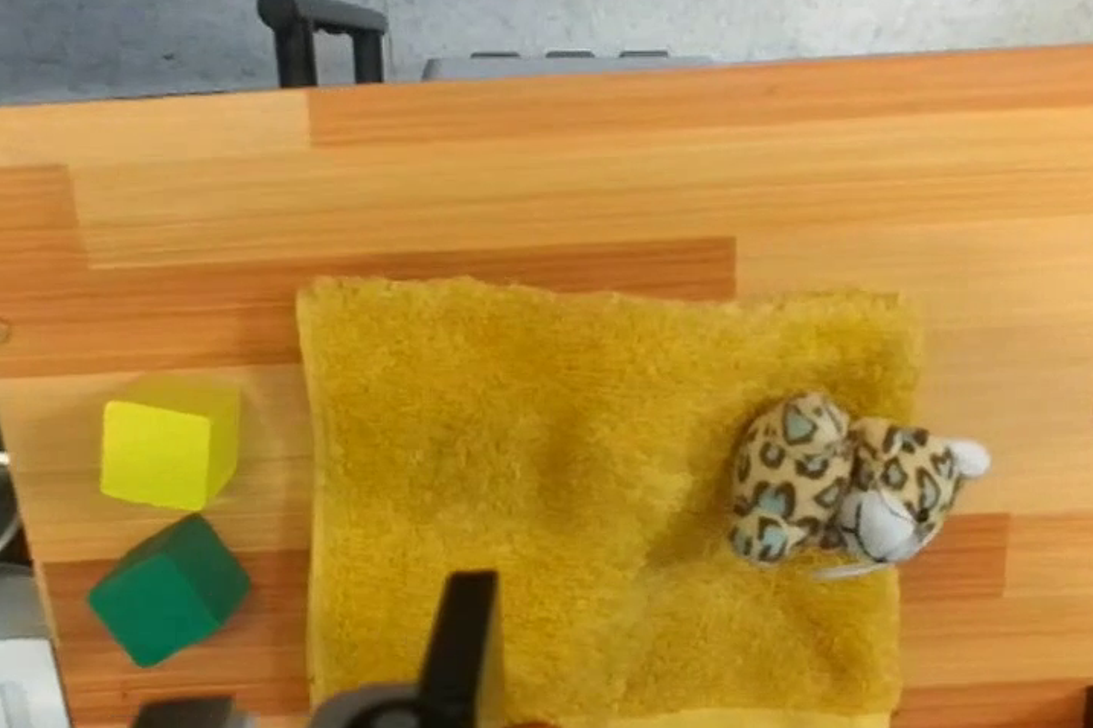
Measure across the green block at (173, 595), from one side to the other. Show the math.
True size ≈ 3.4 cm
Opposite edges: (137, 547), (205, 639)
Size in the image = √((205 - 137)² + (639 - 547)²) = 114 px
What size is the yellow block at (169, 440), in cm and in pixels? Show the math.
True size ≈ 3.8 cm
Opposite edges: (164, 506), (175, 377)
Size in the image = √((175 - 164)² + (506 - 377)²) = 129 px
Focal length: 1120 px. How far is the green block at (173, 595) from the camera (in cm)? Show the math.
Depth = focal length · true size / size in the image = 1120 · 3.4 / 114 = 33.4 cm
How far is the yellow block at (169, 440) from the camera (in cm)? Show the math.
Depth = focal length · true size / size in the image = 1120 · 3.8 / 129 = 33.0 cm
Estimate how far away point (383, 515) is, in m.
0.341
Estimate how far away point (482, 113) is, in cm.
30.3
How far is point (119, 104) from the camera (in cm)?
30.3
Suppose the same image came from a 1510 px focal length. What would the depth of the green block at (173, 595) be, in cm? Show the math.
Depth = focal length · true size / size in the image = 1510 · 3.4 / 114 = 45.0 cm
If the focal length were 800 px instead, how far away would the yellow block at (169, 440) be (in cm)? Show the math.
Depth = focal length · true size / size in the image = 800 · 3.8 / 129 = 23.6 cm
